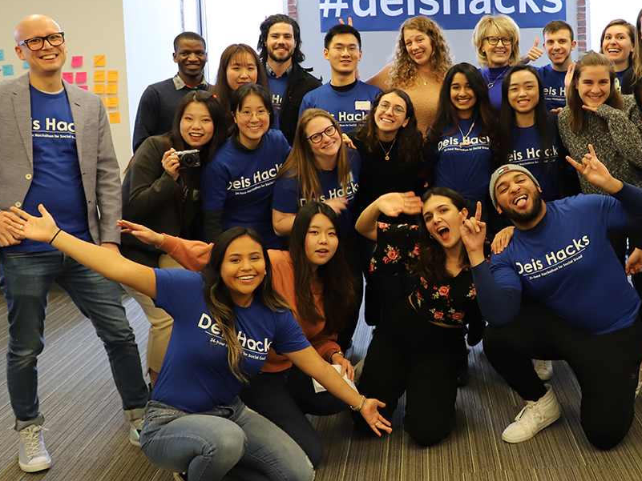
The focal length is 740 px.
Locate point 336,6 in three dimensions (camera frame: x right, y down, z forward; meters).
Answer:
(0.14, -2.14, 6.81)

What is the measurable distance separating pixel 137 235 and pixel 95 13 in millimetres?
3421

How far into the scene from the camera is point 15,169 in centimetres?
277

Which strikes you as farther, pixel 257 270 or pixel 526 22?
pixel 526 22

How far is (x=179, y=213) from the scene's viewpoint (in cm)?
323

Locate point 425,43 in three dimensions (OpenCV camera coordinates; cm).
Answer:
(51, -95, 357)

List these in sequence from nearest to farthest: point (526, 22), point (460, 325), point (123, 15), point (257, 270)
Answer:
point (257, 270) → point (460, 325) → point (123, 15) → point (526, 22)

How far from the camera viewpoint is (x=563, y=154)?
332cm

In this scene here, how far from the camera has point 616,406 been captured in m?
2.67

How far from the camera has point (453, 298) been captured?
286 centimetres

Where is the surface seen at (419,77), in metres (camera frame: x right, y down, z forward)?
(0.49, -0.81, 3.67)

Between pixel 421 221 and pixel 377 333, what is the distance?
529 millimetres

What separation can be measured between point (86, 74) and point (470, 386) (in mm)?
3834

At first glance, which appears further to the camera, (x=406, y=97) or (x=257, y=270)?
(x=406, y=97)

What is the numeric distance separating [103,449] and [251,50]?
1881 mm

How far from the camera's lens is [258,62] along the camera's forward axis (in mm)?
3584

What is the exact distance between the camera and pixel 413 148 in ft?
10.7

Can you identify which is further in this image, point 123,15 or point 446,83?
point 123,15

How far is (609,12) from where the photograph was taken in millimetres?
6695

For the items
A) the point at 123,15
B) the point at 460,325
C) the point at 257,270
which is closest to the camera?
the point at 257,270

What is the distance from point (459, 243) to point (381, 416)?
0.73 meters

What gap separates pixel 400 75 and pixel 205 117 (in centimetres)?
105

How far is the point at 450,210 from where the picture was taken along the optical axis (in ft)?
9.19
